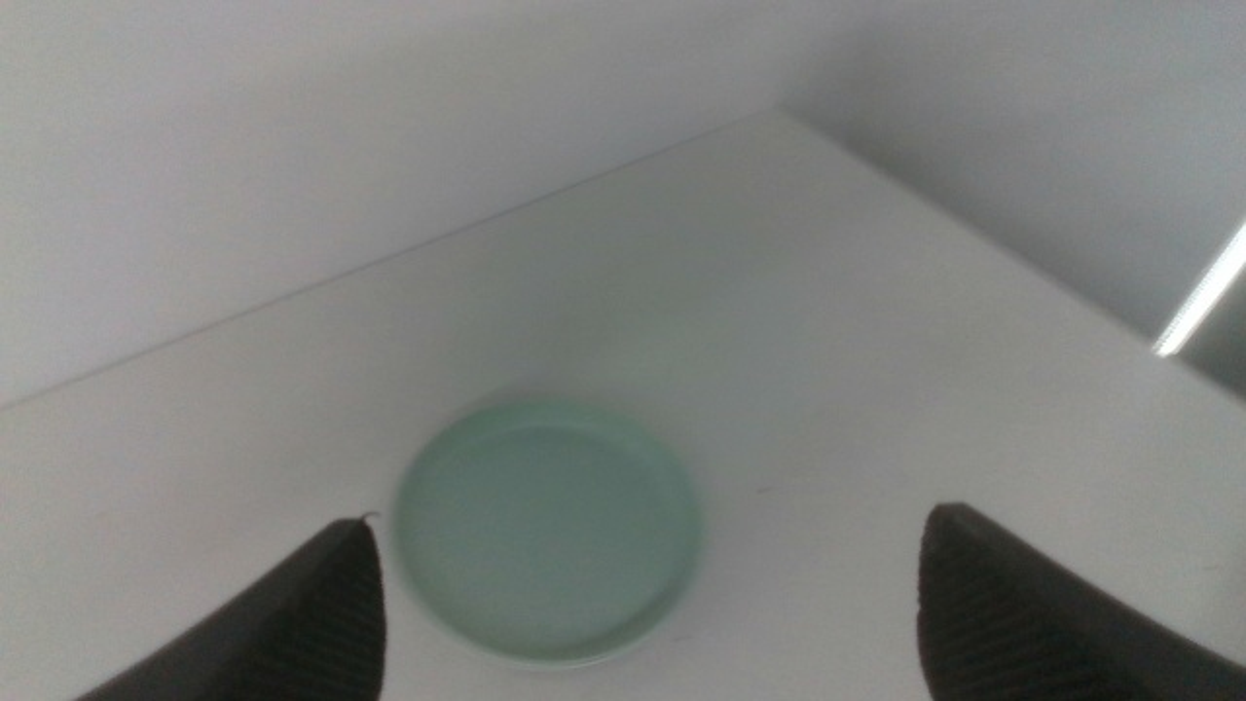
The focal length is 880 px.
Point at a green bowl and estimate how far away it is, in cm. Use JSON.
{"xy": [546, 526], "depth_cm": 55.6}
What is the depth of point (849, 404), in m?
0.646
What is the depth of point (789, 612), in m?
0.527
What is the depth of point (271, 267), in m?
0.656
